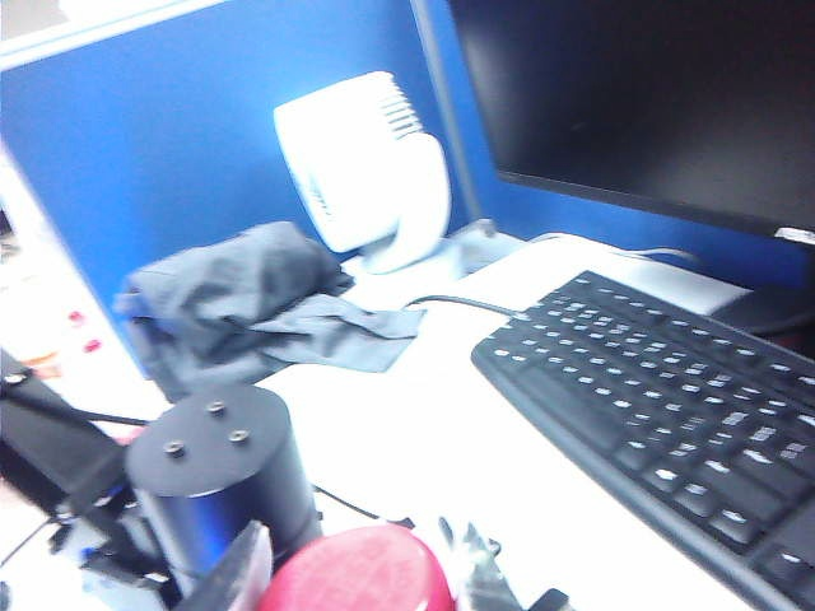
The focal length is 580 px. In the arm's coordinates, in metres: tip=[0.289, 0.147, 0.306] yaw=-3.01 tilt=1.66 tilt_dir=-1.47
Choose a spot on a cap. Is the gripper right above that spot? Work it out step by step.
Cap: at (363, 577)
Where the gripper would land: (360, 528)
Offset right in the image ≈ 0.002 m
Offset up in the image ≈ -0.011 m
Image right, in the arm's axes = (cos(yaw), sin(yaw)) = (cos(-3.01), sin(-3.01)) = (-0.991, -0.131)
Image up, in the arm's axes = (-sin(yaw), cos(yaw)) = (0.131, -0.991)
Move = offset right * image right + offset up * image up = 0.002 * (-0.991, -0.131) + (-0.011) * (0.131, -0.991) = (-0.003, 0.011) m
New position = tip + move = (0.289, 0.147) + (-0.003, 0.011) = (0.286, 0.158) m
Distance to move = sqrt((-0.003)^2 + 0.011^2) = 0.011 m
Lined up (within 0.02 m)? 0.011 < 0.02, so yes
